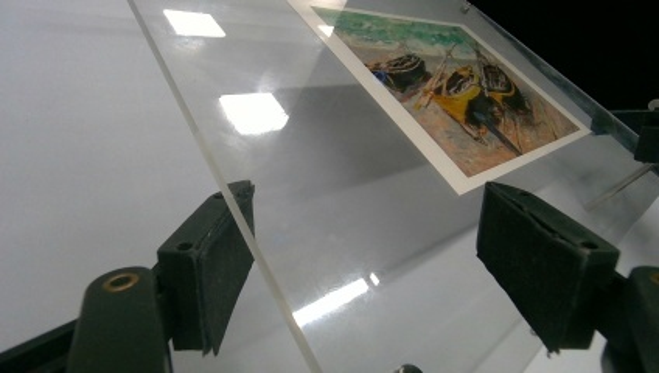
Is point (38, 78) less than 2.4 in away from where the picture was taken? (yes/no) no
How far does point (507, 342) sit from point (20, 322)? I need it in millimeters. 201 mm
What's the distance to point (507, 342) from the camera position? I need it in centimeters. 17.3 cm
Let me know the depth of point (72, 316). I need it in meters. 0.106 m
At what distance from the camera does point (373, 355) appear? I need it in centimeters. 13.8 cm
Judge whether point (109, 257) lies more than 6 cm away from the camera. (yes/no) yes
